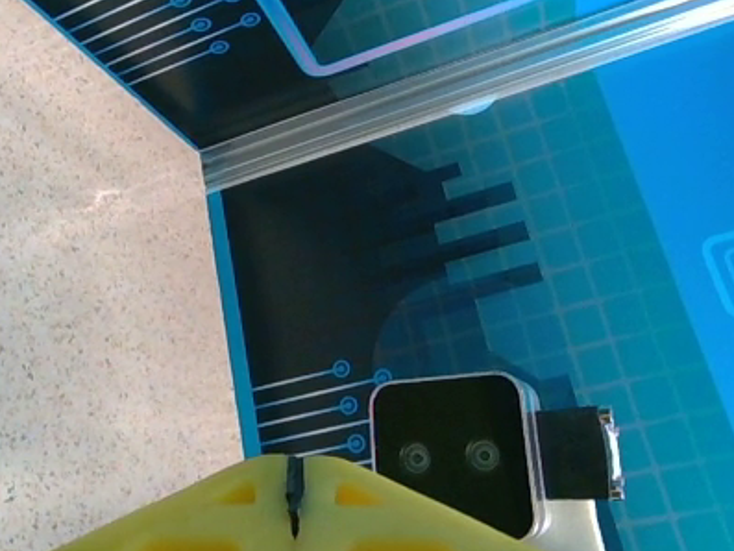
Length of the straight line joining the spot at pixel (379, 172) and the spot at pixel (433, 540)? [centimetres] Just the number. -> 72
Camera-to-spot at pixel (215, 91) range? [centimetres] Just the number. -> 71
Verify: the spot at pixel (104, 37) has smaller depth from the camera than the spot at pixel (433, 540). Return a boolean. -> False
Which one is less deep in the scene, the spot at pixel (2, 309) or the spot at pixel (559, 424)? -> spot at pixel (559, 424)
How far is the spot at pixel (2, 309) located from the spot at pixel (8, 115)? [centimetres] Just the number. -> 14
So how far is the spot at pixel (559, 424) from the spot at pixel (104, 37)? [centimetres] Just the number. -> 54
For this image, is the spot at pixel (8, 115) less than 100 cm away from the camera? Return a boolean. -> True
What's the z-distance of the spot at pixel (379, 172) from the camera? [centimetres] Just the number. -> 78
